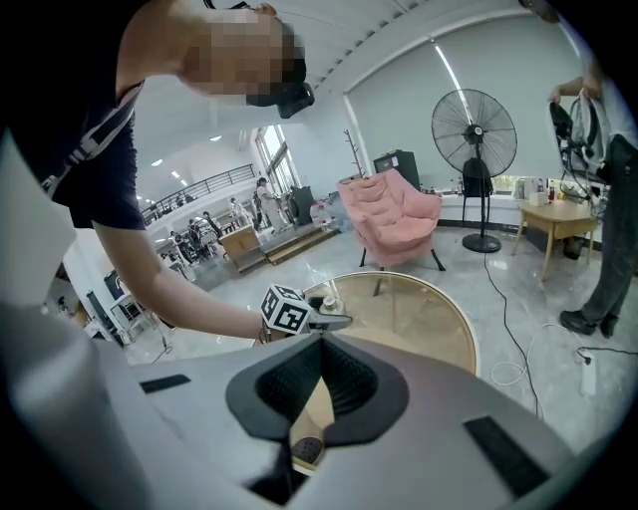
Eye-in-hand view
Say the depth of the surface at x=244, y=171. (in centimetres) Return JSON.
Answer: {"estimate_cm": 618.6}
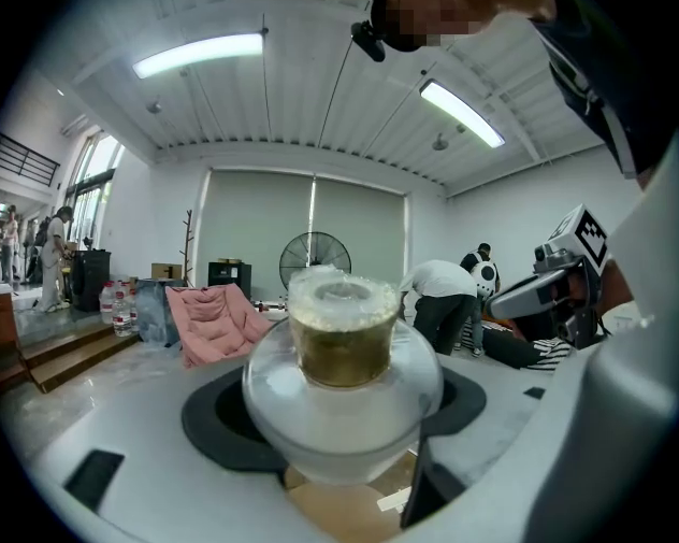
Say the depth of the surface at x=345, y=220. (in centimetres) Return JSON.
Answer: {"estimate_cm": 266.4}
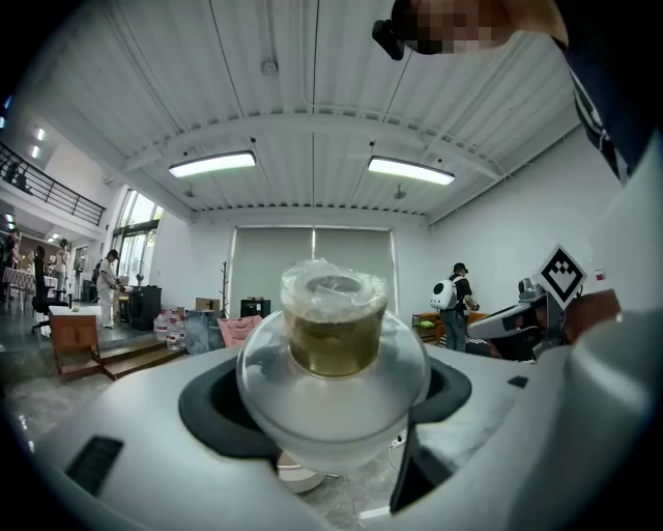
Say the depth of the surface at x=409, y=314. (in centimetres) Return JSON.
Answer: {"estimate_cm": 308.5}
